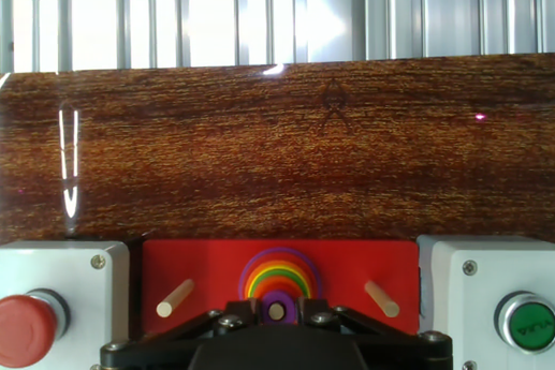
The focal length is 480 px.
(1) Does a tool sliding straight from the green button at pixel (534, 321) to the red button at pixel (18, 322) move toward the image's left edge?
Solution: Yes
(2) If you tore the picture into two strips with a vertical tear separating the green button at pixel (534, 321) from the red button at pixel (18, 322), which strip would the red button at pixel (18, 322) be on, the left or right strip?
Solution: Left
